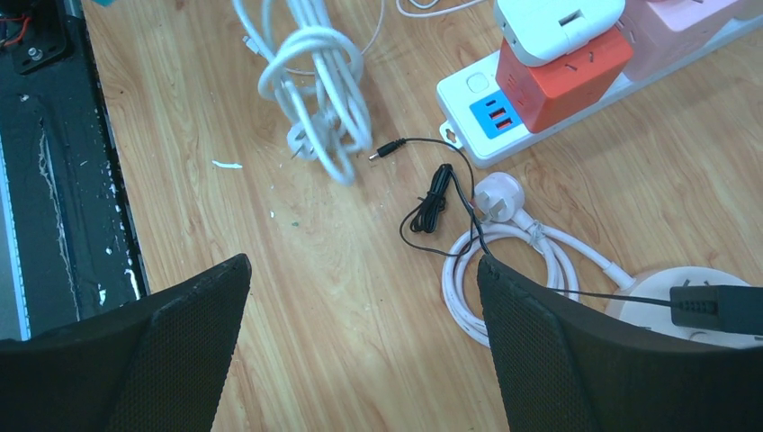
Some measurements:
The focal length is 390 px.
Q: how much do we shift the wrist sideways to center the fingers on the long white power strip
Answer in millimeters. Positive means right.
A: +80
Q: Depth reading at the long white power strip? Answer in millimeters.
A: 314
